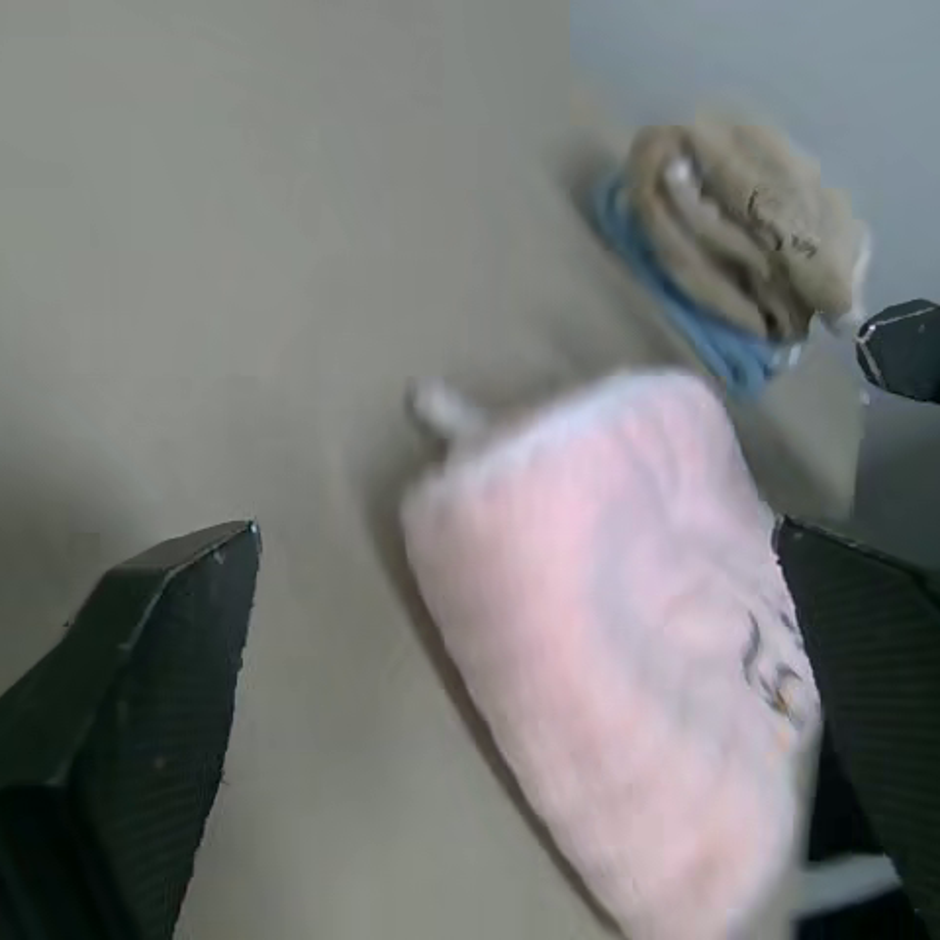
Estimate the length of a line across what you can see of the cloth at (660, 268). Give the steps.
Actual size ~ 14.3 cm
Endpoints: (593, 198), (769, 380)
Size in pixels = sqrt((769 - 593)**2 + (380 - 198)**2) = 253 px
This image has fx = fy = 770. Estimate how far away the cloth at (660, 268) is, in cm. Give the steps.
Distance from the camera = focal length * actual size / size in pixels = 770 * 14.3 / 253 = 43.5 cm
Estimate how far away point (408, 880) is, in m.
0.142
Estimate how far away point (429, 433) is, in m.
0.221
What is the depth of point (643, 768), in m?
0.176
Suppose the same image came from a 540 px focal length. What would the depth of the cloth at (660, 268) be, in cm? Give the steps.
Distance from the camera = focal length * actual size / size in pixels = 540 * 14.3 / 253 = 30.5 cm
